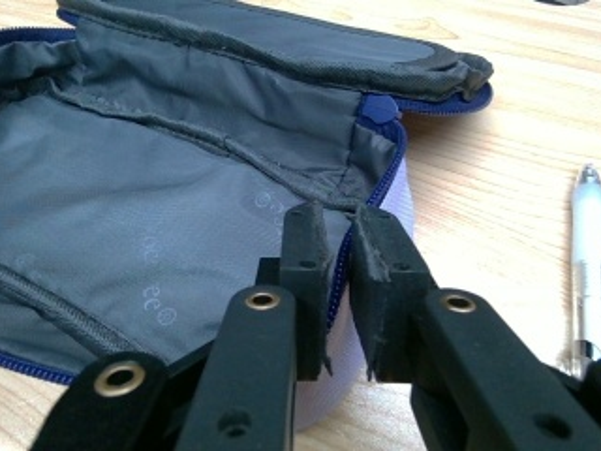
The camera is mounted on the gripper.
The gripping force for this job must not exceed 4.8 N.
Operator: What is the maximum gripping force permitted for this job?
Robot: The maximum gripping force permitted is 4.8 N.
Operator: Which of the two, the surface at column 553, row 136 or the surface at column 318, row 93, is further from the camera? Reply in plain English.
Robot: Farther: the surface at column 553, row 136
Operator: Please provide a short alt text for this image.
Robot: A black robotic gripper is positioned at the zippered edge of an open fabric pouch on a light wooden surface.
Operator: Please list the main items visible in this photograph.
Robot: Open zippered pouch, pen, black gripper, wooden surface
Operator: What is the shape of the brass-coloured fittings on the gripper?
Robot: Round, ring-like
